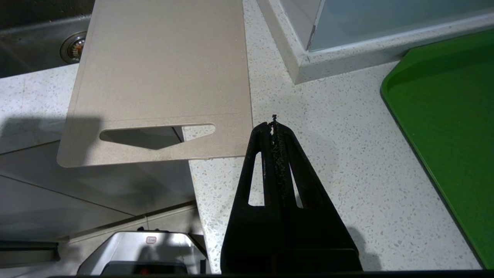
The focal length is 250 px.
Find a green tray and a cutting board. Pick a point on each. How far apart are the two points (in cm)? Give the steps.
Green tray: pixel (438, 86), depth ~ 35.3 cm
Cutting board: pixel (162, 78), depth ~ 35.5 cm
Gap in the image plane ~ 40.0 cm
Depth gap = 35.5 - 35.3 = 0.2 cm
Straight-line distance = sqrt(gap in the image plane**2 + depth gap**2) = sqrt(40.0**2 + 0.2**2) = 40.0 cm
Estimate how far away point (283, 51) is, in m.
0.361
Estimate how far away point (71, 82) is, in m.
0.358
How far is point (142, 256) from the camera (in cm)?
83.5
